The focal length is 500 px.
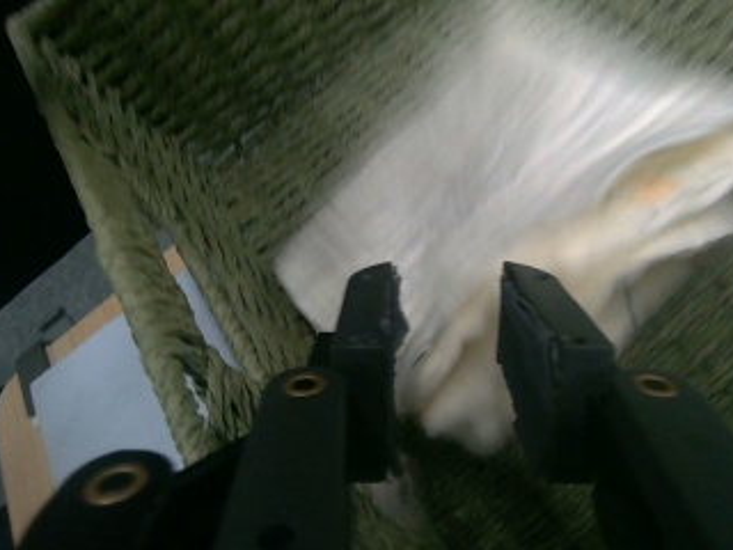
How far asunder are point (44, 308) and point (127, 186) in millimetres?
1287

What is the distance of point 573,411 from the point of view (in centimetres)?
7.1

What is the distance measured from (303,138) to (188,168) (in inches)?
2.41

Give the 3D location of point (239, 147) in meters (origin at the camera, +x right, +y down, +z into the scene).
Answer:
(-0.070, -0.070, 0.282)

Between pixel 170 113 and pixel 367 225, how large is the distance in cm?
11.2

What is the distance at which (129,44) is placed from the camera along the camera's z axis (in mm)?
221

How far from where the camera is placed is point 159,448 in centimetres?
23.9

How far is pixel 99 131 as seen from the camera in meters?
0.178

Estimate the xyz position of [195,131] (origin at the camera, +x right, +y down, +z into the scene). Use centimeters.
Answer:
(-8.7, -7.4, 26.2)

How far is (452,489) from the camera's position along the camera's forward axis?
17.8 centimetres

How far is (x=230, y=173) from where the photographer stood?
28.1cm

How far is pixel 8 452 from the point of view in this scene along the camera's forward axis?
0.954 ft

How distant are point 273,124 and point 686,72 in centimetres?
20.6

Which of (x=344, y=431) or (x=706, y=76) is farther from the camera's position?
(x=706, y=76)

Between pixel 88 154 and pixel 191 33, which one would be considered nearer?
pixel 88 154

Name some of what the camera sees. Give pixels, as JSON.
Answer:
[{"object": "folded white cloth", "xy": [516, 182]}]

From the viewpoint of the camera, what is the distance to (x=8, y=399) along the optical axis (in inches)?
12.13

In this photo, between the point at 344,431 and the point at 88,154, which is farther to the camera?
the point at 88,154
